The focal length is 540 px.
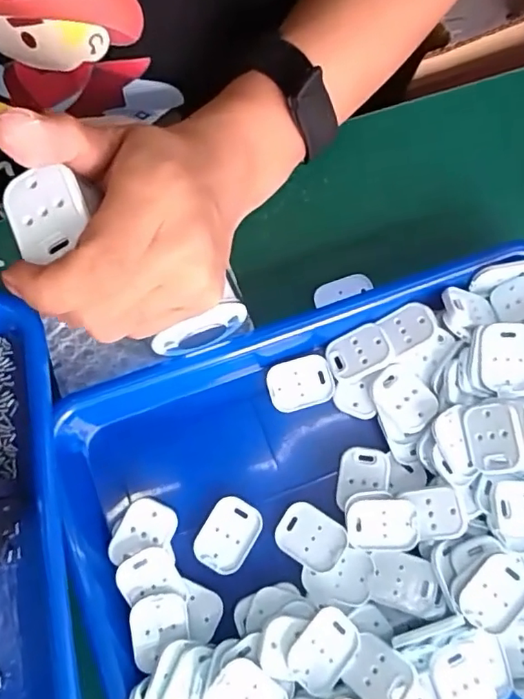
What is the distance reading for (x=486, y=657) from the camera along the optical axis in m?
0.29

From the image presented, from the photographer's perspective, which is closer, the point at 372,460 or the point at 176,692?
the point at 176,692

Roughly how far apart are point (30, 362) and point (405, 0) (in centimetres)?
29.4

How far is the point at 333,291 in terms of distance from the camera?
35.7cm

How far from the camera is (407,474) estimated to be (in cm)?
32.7

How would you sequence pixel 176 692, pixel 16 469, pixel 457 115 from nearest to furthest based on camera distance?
pixel 176 692
pixel 16 469
pixel 457 115

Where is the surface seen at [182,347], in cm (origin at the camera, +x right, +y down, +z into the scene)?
(-4.7, -0.1, 32.2)

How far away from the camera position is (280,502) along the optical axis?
321mm

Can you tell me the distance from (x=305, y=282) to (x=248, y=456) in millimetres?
119

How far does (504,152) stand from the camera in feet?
1.33

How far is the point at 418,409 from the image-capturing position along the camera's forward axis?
1.044ft

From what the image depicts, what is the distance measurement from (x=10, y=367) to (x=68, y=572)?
0.416 ft

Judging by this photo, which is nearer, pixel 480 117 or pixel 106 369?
pixel 106 369

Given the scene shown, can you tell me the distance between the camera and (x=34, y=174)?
0.21 meters

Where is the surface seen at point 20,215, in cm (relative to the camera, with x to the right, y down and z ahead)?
(-9.1, -5.0, 21.0)

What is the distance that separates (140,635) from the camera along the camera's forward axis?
293mm

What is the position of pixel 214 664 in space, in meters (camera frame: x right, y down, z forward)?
(-0.025, 0.166, 0.284)

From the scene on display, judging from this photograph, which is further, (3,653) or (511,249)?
(511,249)

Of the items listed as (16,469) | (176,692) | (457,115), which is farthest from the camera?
(457,115)

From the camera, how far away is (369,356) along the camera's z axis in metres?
0.33

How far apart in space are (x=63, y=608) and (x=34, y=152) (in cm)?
22.4

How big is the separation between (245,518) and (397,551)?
8.9 cm
